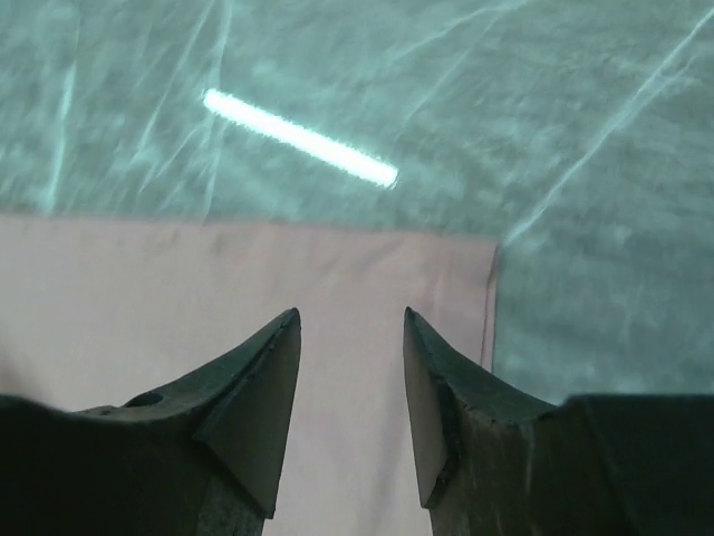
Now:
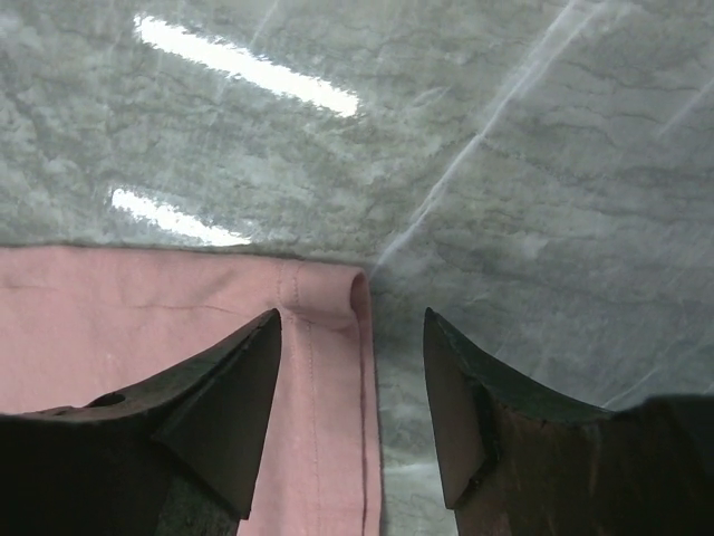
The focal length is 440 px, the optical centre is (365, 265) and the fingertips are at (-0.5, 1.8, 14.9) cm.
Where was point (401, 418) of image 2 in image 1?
[510, 370]
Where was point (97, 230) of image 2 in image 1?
[295, 210]
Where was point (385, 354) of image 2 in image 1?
[503, 316]
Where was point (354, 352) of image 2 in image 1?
[480, 314]
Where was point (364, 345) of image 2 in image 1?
[488, 309]
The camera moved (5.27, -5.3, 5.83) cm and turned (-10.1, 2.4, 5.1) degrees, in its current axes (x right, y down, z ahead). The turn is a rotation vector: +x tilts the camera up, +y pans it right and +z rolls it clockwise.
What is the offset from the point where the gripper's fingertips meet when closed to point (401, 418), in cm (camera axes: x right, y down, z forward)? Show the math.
In image 1: (510, 370)
Lens distortion: small
Corrected for the turn = (510, 370) rotated by (10.1, -2.4, -5.1) degrees = (492, 278)
Shift in y = 278 - 418 = -140 px
Pixels from centre = 278 - 265 = 13 px
Depth = (focal length × move down - pixels from centre × move ahead) / shift = (440 × (-5.3) - 13 × 5.83) / (-140) = (-2332 - 75.79) / (-140) = -2407.79 / (-140) = 17.2 cm
Right of the camera = (x - centre x) × depth / focal length = (401 - 365) × 17.2 / 440 = 1.4 cm
Down from the camera = (y - centre y) × depth / focal length = (418 - 265) × 17.2 / 440 = 6.0 cm
From the fingertips = (right, down, depth) - fingertips = (1.4, 6.0, 17.2) - (-0.5, 1.8, 14.9) = (1.9, 4.2, 2.3) cm
Between the fingers? no
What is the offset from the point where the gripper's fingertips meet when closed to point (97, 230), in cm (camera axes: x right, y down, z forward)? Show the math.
In image 1: (295, 210)
Lens distortion: small
Corrected for the turn = (295, 210) rotated by (10.1, -2.4, -5.1) degrees = (265, 136)
Shift in x = 265 - 97 = 168 px
Pixels from centre = 265 - 365 = -100 px
Depth = (focal length × move right - pixels from centre × move ahead) / shift = (440 × 5.27 - (-100) × 5.83) / 168 = (2318.8 - (-583)) / 168 = 2901.8 / 168 = 17.3 cm
Right of the camera ≈ -10.7 cm
Down from the camera ≈ -1.4 cm
From the fingertips = (right, down, depth) - fingertips = (-10.7, -1.4, 17.3) - (-0.5, 1.8, 14.9) = (-10.2, -3.2, 2.4) cm
Between the fingers? no
